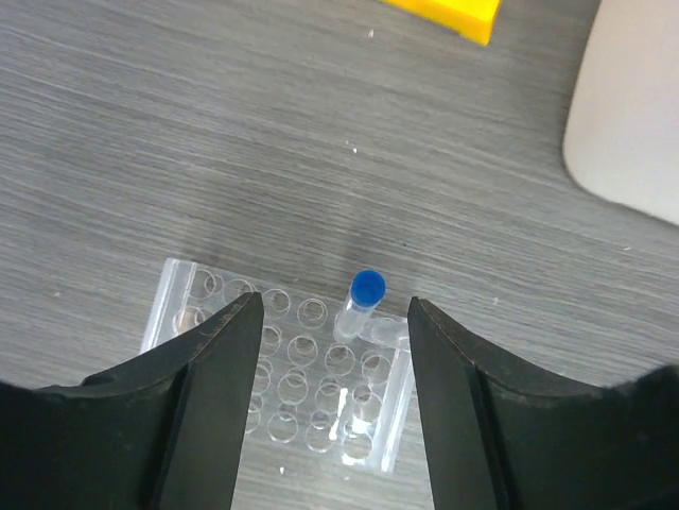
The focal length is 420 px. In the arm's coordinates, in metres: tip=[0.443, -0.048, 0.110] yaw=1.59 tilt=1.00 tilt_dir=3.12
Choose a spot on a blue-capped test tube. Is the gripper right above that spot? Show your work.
Blue-capped test tube: at (368, 286)
Where the gripper would land: (324, 304)
Gap right in the image ≈ 0.013 m
Gap up in the image ≈ 0.007 m
Image right, in the arm's axes = (cos(yaw), sin(yaw)) = (cos(1.59), sin(1.59)) = (-0.019, 1.000)
Image up, in the arm's axes = (-sin(yaw), cos(yaw)) = (-1.000, -0.019)
Move = gap right × image right + gap up × image up = 0.013 × (-0.019, 1.000) + 0.007 × (-1.000, -0.019) = (-0.007, 0.013) m
Target = tip + move = (0.443, -0.048) + (-0.007, 0.013) = (0.436, -0.035) m
Length of the move = √((-0.007)² + 0.013²) = 0.015 m
Lined up (within 0.02 m)? 0.015 < 0.02, so yes
